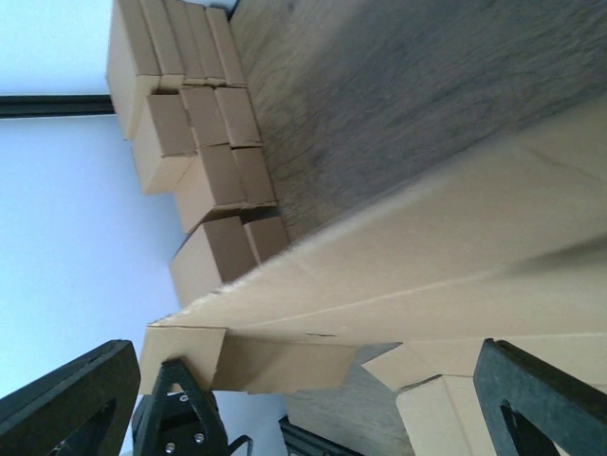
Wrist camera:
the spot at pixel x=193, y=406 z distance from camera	27.1cm
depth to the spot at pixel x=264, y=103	56.3cm
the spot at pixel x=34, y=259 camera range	63.9cm
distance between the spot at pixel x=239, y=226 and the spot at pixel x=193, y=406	31.9cm
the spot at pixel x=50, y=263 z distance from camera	65.0cm
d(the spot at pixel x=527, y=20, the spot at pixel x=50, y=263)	75.0cm
